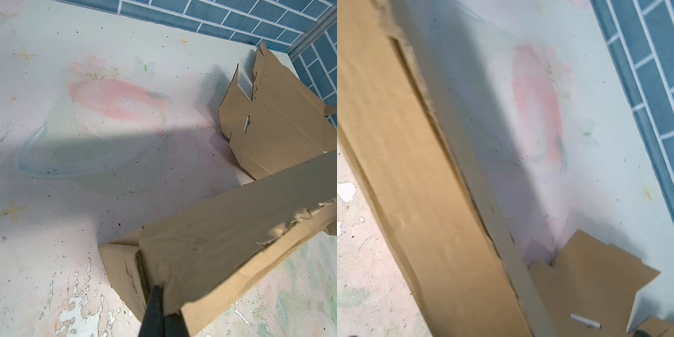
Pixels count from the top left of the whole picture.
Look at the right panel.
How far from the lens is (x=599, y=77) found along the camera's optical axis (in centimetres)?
47.5

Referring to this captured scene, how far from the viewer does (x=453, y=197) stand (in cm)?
13.3

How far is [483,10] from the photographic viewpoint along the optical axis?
1.282ft

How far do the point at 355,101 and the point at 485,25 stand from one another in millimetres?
299

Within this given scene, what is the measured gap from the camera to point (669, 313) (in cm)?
44.0

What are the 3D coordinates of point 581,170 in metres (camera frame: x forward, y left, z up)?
(0.414, -0.113, -0.005)

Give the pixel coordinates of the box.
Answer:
(392,150)

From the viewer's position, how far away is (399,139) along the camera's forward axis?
0.132 metres

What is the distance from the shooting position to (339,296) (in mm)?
239

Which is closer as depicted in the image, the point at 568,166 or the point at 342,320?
the point at 342,320

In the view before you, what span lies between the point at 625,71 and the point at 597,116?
0.438 feet

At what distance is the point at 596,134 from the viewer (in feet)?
1.459

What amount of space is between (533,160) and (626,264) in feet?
0.589

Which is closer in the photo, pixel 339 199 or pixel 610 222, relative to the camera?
pixel 339 199

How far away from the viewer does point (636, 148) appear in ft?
1.582

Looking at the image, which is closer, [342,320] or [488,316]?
[488,316]

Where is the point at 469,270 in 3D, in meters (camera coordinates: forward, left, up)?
(0.132, 0.018, -0.049)

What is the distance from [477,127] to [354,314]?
234 mm
